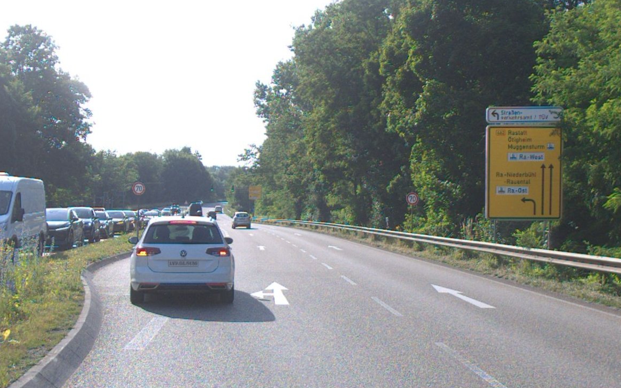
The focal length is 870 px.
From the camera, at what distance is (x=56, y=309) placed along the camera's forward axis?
37.7 ft

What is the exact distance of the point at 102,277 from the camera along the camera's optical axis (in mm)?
20319

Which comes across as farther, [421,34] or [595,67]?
[421,34]

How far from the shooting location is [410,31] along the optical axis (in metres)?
40.6

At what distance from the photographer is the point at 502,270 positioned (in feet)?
75.5

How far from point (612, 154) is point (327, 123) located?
33278mm

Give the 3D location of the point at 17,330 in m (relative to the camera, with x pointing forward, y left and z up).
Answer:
(9.56, 3.29, -1.47)

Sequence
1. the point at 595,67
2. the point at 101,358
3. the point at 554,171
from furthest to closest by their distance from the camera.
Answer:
1. the point at 554,171
2. the point at 595,67
3. the point at 101,358

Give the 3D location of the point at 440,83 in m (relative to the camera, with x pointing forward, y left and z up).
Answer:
(39.11, -5.76, 4.67)

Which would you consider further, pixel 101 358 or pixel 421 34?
pixel 421 34

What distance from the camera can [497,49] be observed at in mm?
38569

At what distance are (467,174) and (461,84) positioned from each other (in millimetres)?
5239

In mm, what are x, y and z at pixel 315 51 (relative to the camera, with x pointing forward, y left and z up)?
(59172, -315, 9202)

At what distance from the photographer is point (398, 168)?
2242 inches

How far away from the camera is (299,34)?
59476 millimetres

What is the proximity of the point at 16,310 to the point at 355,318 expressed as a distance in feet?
15.7

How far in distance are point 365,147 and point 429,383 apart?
47791mm

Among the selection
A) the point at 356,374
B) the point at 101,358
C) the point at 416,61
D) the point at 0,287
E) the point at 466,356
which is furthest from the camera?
the point at 416,61

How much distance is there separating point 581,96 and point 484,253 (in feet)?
27.8

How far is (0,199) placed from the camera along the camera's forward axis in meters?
24.6

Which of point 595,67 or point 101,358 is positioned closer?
point 101,358

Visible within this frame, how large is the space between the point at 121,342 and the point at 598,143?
2178cm

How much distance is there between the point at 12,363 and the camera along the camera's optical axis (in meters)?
7.69
